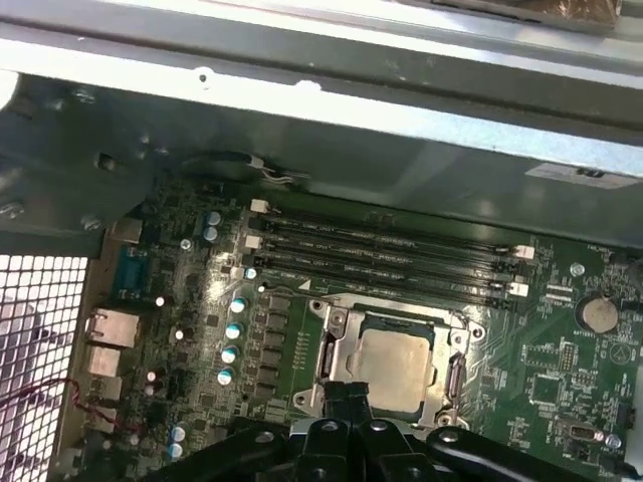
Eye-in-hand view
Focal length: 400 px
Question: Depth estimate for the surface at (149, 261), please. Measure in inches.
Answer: Around 9.2 in

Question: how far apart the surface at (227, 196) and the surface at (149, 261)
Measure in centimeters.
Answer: Around 6.0 cm

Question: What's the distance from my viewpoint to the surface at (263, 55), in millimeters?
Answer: Around 85 mm

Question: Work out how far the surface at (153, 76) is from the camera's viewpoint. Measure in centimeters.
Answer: Around 8.7 cm

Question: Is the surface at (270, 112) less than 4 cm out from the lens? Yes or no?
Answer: No

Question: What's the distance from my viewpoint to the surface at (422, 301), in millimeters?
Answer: Around 231 mm

